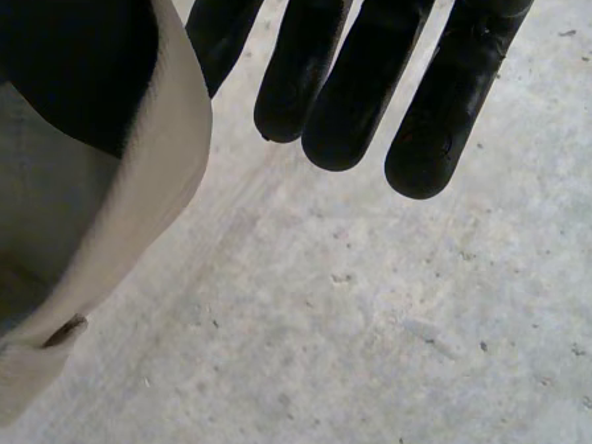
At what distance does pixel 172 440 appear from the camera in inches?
25.65

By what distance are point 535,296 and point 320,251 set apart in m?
0.276

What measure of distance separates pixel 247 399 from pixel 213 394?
0.044 meters

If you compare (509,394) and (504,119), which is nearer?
(509,394)

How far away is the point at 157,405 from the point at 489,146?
1.866ft

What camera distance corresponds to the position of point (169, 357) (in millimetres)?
681

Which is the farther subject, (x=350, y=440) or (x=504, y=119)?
(x=504, y=119)

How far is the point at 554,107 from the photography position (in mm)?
764

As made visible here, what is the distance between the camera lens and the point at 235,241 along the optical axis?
0.725m

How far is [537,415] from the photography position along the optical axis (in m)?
0.642

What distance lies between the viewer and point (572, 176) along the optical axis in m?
0.731

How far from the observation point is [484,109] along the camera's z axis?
0.769 meters

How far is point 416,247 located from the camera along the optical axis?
0.710 m

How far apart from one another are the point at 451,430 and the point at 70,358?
486 mm

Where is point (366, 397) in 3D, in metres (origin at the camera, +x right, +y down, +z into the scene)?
(0.085, 0.211, 0.656)

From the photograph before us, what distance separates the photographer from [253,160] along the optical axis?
2.499 feet

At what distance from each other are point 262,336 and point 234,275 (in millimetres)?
89

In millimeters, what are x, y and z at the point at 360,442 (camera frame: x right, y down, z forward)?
(75, 259, 642)

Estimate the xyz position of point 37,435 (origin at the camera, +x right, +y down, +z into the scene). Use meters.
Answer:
(-0.330, 0.272, 0.660)

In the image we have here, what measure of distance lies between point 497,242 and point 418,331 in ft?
0.524
